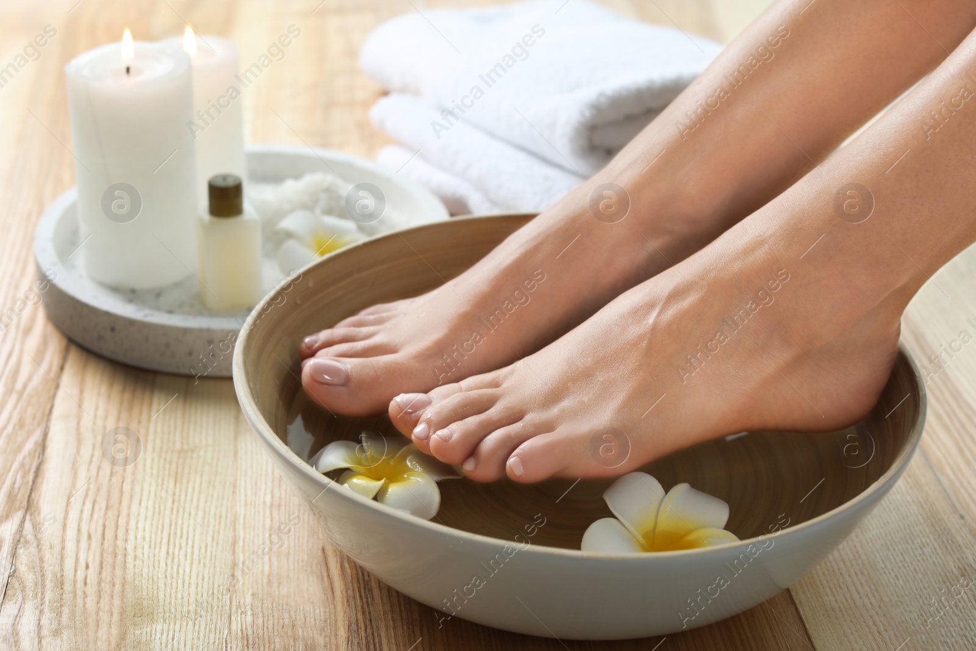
how long the white pillar candle located at [134, 162] is?
1) 152 millimetres 2) 320 millimetres
=> 1)
will need to grip the white pillar candle located at [134, 162], how wide is it
1) 30 millimetres 2) 71 millimetres 3) 20 millimetres 4) 47 millimetres
=> 2)
Is the ceramic bowl located at [551, 518] nearer to the camera than the white pillar candle located at [134, 162], or the other way round?
1) the white pillar candle 2) the ceramic bowl
=> 2)
Distance, the ceramic bowl located at [551, 518] to the white pillar candle located at [134, 162]?
1) 336 millimetres 2) 209 millimetres
=> 1)
